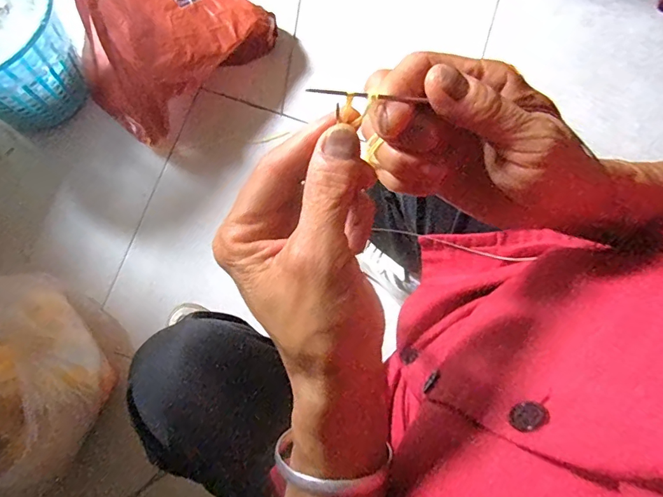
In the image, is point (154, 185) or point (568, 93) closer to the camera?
point (154, 185)

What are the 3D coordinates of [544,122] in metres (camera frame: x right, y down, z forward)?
(0.094, -0.058, 0.215)

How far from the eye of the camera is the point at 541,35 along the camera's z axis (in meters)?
0.92

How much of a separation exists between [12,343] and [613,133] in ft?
3.39

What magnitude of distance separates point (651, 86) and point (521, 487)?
975 mm

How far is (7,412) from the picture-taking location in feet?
1.86

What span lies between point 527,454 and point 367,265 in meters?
0.54

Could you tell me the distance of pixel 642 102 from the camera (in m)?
0.91

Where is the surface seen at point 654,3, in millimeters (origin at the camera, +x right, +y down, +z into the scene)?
(652, -507, 982)

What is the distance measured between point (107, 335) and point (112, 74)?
43.0cm

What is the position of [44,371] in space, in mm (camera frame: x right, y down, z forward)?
(-367, 156, 549)

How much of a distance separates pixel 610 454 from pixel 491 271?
0.837 feet

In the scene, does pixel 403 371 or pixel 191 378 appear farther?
pixel 403 371

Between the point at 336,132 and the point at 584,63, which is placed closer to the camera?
the point at 336,132

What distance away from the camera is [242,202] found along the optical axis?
21.0 centimetres

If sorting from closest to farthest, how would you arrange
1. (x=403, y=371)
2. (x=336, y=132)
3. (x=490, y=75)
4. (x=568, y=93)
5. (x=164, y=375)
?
(x=336, y=132)
(x=490, y=75)
(x=164, y=375)
(x=403, y=371)
(x=568, y=93)

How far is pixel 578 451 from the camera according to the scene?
0.21m

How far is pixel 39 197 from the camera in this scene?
0.81 metres

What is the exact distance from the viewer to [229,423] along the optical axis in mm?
367

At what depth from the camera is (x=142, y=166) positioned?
0.78 m

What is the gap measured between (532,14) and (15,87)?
0.96m

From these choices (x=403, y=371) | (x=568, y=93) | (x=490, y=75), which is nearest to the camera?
(x=490, y=75)

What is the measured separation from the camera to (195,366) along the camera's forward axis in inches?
14.17
